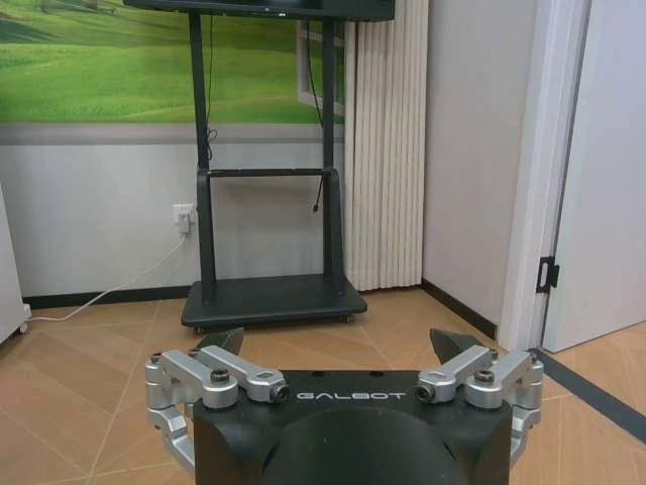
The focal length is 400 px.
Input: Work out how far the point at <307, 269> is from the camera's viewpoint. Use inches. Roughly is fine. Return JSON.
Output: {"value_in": 75}
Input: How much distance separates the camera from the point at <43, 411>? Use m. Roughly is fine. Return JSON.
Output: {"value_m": 1.03}
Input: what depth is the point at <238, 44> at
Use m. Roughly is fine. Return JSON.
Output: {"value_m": 1.60}
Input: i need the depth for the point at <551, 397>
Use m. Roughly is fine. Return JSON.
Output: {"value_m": 1.06}
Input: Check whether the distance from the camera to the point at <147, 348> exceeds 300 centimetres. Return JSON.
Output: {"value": false}
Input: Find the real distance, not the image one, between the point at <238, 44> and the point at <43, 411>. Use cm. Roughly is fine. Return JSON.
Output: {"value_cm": 144}
